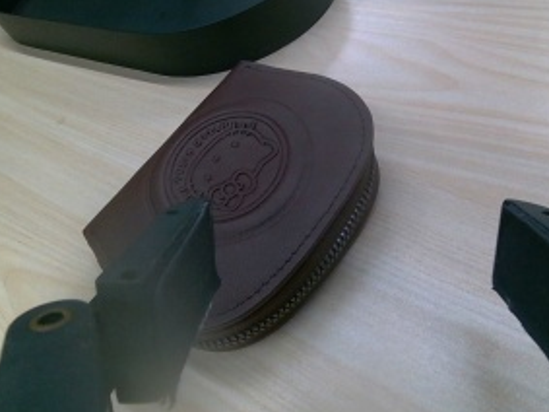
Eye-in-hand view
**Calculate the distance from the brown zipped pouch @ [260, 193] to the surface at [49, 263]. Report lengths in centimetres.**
Best guess: 11.3 centimetres.

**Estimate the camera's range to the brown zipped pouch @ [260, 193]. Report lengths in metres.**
About 0.146 metres from the camera.

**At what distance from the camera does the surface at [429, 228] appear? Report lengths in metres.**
The depth is 0.152 metres.

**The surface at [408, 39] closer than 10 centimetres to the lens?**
no

